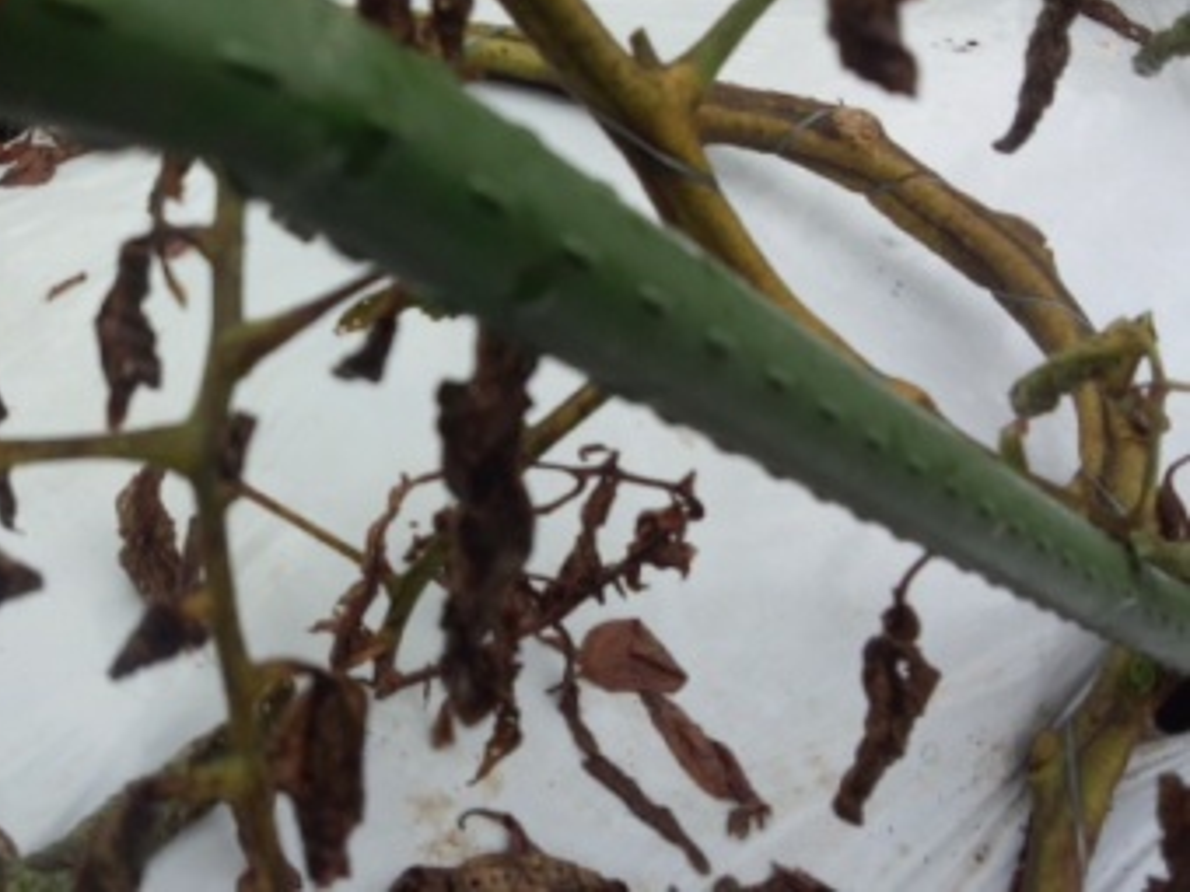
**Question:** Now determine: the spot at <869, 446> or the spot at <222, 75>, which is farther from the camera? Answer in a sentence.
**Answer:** Depth comparison of the spot at <869, 446> and the spot at <222, 75>: the farther is the spot at <869, 446>.

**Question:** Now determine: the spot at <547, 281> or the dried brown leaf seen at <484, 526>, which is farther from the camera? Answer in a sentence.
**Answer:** Depth comparison of the spot at <547, 281> and the dried brown leaf seen at <484, 526>: the farther is the dried brown leaf seen at <484, 526>.

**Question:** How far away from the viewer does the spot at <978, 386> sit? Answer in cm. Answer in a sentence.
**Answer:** The range from the camera to the spot at <978, 386> is 81.7 cm.

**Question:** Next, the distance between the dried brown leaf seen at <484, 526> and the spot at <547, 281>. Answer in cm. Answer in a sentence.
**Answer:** A string stretched from the dried brown leaf seen at <484, 526> to the spot at <547, 281> would measure 8.6 cm.

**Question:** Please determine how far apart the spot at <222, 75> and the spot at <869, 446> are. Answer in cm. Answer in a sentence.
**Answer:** The estimated distance from the spot at <869, 446> to the spot at <222, 75> is 17.0 cm.

